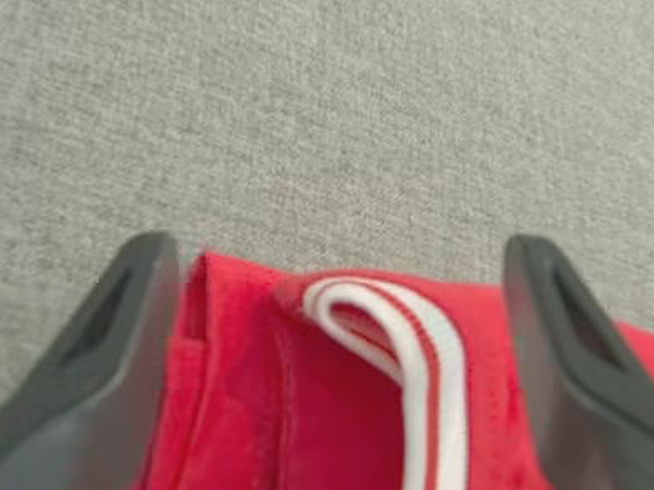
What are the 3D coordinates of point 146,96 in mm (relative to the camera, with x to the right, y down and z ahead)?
(-32, -27, 145)

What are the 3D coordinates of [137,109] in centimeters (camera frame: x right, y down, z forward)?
(-3.3, -2.4, 14.3)

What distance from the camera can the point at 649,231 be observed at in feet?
0.69

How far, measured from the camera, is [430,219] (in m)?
0.17

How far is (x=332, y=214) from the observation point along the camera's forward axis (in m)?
0.16

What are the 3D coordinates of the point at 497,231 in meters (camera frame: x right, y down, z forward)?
(0.037, -0.003, 0.179)

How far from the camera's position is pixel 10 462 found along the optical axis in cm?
6.9

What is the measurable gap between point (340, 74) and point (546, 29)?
0.08m

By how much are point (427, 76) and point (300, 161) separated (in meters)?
0.05

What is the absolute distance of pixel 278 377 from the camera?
0.415 feet

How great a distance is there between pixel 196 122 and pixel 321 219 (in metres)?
0.03

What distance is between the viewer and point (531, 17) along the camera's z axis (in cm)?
22.2

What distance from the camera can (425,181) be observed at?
17.3 cm

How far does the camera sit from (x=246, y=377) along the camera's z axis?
0.13m

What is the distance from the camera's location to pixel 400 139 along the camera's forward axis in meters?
0.17
